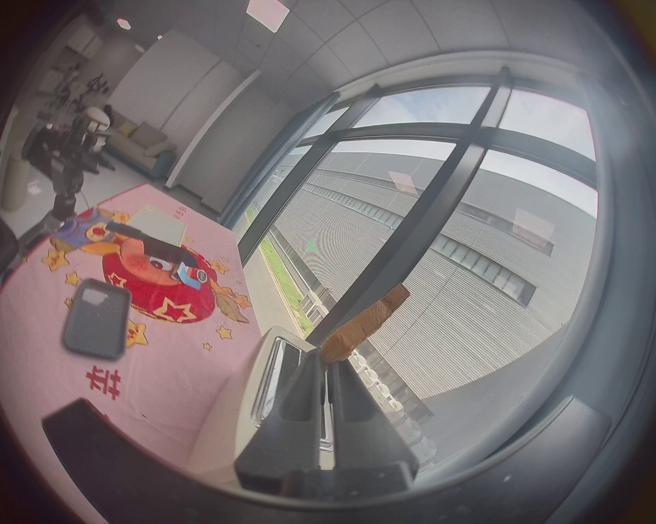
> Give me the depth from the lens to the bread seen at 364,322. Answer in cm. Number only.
8.4
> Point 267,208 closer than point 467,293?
Nope.
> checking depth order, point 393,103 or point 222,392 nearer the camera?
point 222,392
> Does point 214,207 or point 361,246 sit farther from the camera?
point 214,207
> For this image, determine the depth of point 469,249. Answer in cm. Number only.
51.5
